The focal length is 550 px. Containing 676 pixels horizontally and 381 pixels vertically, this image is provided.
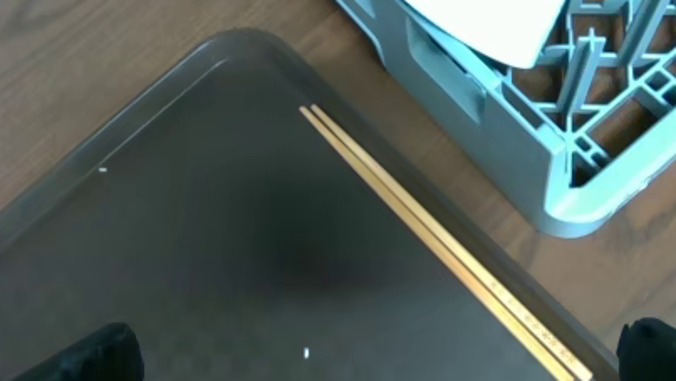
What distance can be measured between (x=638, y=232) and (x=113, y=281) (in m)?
0.333

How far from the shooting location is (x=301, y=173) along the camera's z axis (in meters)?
0.368

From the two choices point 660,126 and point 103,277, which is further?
point 103,277

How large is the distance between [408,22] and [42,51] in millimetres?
331

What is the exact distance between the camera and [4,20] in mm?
481

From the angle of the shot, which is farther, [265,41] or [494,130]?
[265,41]

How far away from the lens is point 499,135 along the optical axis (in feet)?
0.914

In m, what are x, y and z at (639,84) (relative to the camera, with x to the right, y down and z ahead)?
(0.183, -0.064, 0.313)

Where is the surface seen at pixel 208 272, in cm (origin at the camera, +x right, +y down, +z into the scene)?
(-8.2, 5.2, 36.2)

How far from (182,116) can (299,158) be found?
3.87 inches

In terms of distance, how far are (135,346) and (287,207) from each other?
26.4cm

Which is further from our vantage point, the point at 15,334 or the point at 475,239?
the point at 15,334

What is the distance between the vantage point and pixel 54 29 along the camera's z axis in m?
0.465

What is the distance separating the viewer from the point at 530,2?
0.253m

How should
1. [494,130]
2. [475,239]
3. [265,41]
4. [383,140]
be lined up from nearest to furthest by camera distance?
[494,130] → [475,239] → [383,140] → [265,41]

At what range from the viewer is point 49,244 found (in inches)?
15.62

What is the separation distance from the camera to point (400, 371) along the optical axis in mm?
315

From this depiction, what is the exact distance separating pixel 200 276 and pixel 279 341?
0.226 ft

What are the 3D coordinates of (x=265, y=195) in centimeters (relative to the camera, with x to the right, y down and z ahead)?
(-4.7, 0.3, 36.9)

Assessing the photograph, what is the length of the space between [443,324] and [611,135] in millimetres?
154

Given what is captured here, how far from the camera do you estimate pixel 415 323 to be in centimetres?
32.1

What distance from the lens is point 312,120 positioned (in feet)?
1.230

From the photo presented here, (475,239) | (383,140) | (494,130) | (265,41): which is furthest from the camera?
(265,41)
